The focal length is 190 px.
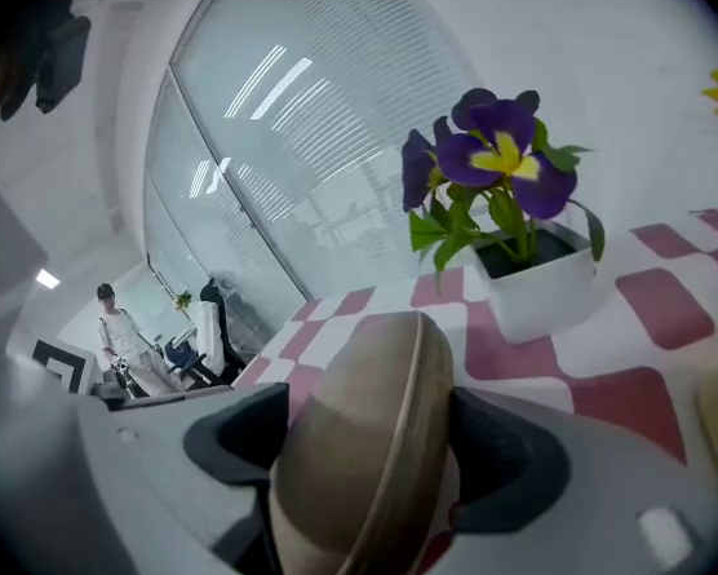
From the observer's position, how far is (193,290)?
6.895 ft

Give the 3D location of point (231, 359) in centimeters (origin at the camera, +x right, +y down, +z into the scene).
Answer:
(-103.8, 58.0, 138.3)

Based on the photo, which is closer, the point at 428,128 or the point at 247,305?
the point at 428,128

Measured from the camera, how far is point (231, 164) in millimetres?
793

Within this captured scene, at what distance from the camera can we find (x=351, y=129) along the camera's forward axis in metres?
0.532

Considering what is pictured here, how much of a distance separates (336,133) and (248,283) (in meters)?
1.180

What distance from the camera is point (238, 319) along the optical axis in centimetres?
188.3

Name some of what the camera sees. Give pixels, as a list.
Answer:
- case (362, 467)

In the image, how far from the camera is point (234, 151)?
0.743 metres

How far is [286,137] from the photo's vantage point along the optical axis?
0.624 metres

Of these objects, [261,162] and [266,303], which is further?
[266,303]

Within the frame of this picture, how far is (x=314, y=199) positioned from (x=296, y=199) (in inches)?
3.74

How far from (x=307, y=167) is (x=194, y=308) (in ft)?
6.917

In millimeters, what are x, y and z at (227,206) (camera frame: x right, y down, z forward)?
(-752, -468, 967)

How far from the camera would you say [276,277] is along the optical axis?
114.7 centimetres

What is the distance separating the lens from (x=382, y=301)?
286mm

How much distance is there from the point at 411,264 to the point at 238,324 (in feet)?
6.694

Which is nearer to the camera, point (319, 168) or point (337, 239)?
point (319, 168)
